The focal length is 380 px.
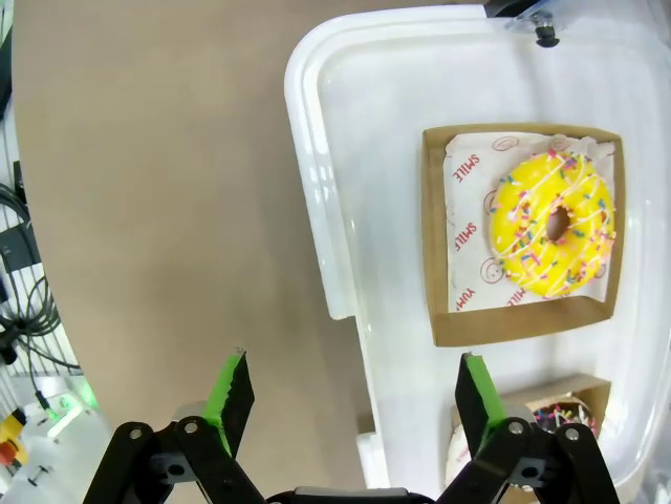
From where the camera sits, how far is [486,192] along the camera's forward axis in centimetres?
23.2

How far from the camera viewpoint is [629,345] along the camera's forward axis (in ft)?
0.858

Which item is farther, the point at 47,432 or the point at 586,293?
the point at 47,432

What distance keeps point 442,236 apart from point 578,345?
0.154 meters

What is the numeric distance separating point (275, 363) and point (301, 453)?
0.092 metres

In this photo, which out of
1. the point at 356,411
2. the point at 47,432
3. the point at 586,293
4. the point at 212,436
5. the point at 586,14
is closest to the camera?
the point at 212,436

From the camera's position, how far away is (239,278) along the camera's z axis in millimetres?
257

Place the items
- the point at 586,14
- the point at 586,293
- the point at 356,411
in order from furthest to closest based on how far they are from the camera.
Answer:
the point at 356,411 > the point at 586,293 > the point at 586,14

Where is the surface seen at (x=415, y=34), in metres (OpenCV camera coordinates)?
(0.046, -0.131, 0.191)

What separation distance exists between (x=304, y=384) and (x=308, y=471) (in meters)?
0.098

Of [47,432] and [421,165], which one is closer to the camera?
[421,165]

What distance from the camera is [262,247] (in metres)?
0.250

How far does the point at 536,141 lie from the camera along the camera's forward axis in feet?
0.687

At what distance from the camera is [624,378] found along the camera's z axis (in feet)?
0.886

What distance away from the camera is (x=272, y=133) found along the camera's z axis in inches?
9.09

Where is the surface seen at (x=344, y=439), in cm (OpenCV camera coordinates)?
(0.7, 14.8, 29.2)

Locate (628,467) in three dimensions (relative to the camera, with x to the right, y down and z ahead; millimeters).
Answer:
(328, 233, 287)

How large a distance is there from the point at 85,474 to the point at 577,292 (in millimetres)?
594

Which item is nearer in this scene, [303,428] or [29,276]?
[303,428]

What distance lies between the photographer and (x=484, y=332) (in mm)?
232

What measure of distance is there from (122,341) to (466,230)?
10.88 inches

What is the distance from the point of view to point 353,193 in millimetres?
233

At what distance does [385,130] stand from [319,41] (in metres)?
0.067
